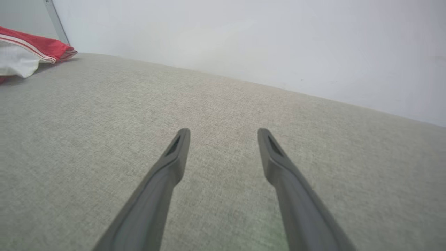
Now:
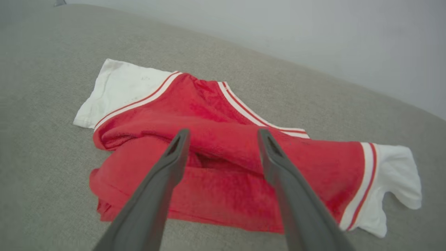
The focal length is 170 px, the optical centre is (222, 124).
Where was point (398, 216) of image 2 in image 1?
out of view
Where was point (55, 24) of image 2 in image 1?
[49, 63]
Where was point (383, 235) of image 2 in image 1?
out of view
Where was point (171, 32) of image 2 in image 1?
[178, 70]
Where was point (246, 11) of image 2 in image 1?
[258, 54]
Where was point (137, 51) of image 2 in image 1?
[134, 84]
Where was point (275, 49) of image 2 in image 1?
[293, 90]
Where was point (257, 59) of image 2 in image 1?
[284, 92]
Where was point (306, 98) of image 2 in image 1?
[371, 133]
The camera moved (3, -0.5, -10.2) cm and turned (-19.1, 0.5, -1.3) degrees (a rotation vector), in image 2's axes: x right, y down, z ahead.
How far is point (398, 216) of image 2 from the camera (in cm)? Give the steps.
Match in image 1: out of view, so can't triangulate
Estimated depth ≈ 19.1 cm
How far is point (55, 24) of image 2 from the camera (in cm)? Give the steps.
Match in image 1: (49, 63)
Lens distortion: too large to triangulate
Estimated depth ≈ 38.6 cm
